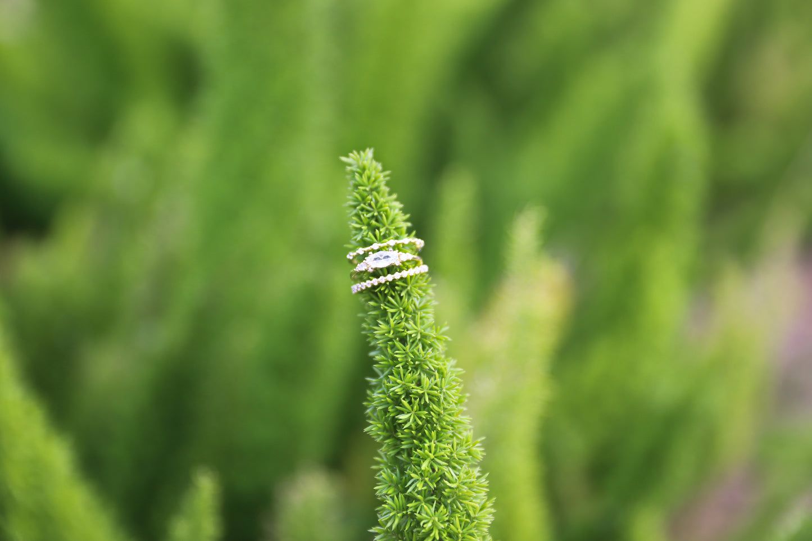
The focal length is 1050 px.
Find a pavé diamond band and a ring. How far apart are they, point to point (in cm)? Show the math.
Pavé diamond band: pixel (390, 278), depth ≈ 25.8 cm
Ring: pixel (385, 244), depth ≈ 25.8 cm
Offset across the image ≈ 0.8 cm
Depth offset = 25.8 − 25.8 = 0.0 cm
Straight-line distance = √(offset across the image² + depth offset²) = √(0.8² + 0.0²) = 0.8 cm
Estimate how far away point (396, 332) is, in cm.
26.4
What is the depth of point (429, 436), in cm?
26.6
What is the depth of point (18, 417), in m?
0.35
